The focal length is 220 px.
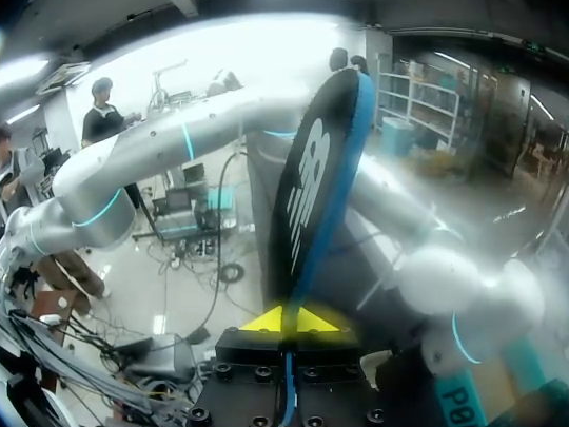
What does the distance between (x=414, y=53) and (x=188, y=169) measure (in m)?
4.882

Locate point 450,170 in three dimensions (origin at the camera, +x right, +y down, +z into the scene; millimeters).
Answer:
(2537, -709, 2681)

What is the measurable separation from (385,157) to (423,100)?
1317mm

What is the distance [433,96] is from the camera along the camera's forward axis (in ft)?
8.705

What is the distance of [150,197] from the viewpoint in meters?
2.720

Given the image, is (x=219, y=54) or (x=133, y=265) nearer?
(x=133, y=265)

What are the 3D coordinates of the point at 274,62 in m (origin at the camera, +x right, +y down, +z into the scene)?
(-0.214, -2.868, 3.525)

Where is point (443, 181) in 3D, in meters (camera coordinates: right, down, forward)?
(2.407, -0.521, 2.745)

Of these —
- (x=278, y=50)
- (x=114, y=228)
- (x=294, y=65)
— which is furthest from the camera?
(x=294, y=65)

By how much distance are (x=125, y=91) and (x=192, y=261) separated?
349.7cm

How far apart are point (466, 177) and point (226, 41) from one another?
15.505 feet

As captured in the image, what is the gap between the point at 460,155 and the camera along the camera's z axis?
102.14 inches

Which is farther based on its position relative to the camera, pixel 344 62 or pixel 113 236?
pixel 344 62

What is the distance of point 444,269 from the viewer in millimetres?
204

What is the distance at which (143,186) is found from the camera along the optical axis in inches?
120.83

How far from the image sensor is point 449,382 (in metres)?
0.306

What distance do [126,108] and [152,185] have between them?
1669mm

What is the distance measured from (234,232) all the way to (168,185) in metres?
0.913

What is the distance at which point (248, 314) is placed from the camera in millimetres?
1393

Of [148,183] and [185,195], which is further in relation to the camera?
[148,183]

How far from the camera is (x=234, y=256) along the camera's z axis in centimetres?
182.9

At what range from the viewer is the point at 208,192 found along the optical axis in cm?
241.7

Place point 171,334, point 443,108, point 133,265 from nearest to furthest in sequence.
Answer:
point 171,334
point 133,265
point 443,108
